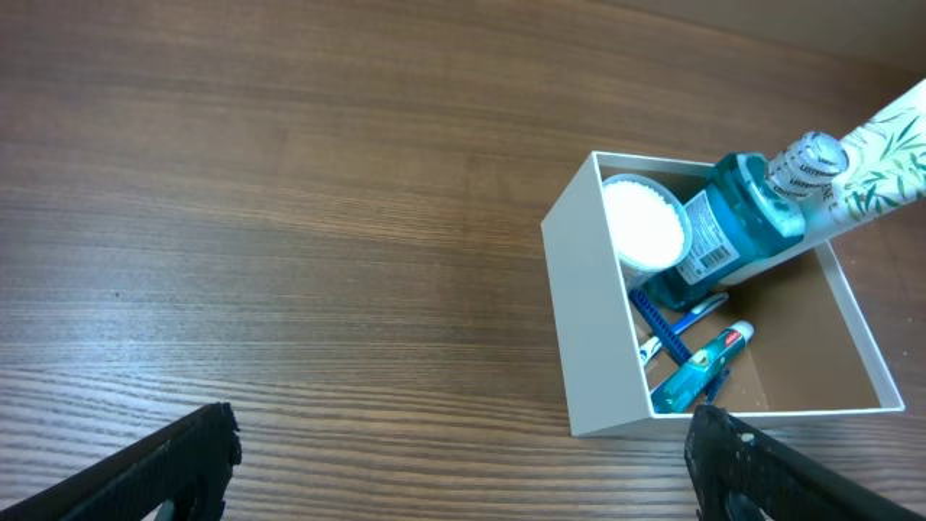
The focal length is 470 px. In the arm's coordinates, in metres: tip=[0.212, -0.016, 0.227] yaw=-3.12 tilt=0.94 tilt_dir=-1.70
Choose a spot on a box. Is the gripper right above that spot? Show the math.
Box: at (808, 375)
Going straight down, the gripper lands at: (383, 477)
Gap right in the picture ~ 0.315 m
Gap up in the picture ~ 0.074 m
Picture right, in the arm's axes = (cos(yaw), sin(yaw)) = (cos(-3.12), sin(-3.12)) = (-1.000, -0.022)
Picture up, in the arm's axes = (-sin(yaw), cos(yaw)) = (0.022, -1.000)
Move = gap right * picture right + gap up * picture up = 0.315 * (-1.000, -0.022) + 0.074 * (0.022, -1.000) = (-0.313, -0.081) m
Target = tip + move = (0.212, -0.016) + (-0.313, -0.081) = (-0.101, -0.097) m
Length of the move = sqrt((-0.313)**2 + (-0.081)**2) = 0.323 m
Lined up (within 0.02 m)? 0.323 >= 0.02, so no
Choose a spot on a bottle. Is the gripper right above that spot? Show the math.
Bottle: at (744, 212)
Going straight down, the gripper lands at: (383, 477)
Gap right in the picture ~ 0.223 m
Gap up in the picture ~ 0.164 m
Picture right, in the arm's axes = (cos(yaw), sin(yaw)) = (cos(-3.12), sin(-3.12)) = (-1.000, -0.022)
Picture up, in the arm's axes = (-sin(yaw), cos(yaw)) = (0.022, -1.000)
Move = gap right * picture right + gap up * picture up = 0.223 * (-1.000, -0.022) + 0.164 * (0.022, -1.000) = (-0.219, -0.169) m
Target = tip + move = (0.212, -0.016) + (-0.219, -0.169) = (-0.007, -0.185) m
Length of the move = sqrt((-0.219)**2 + (-0.169)**2) = 0.277 m
Lined up (within 0.02 m)? 0.277 >= 0.02, so no
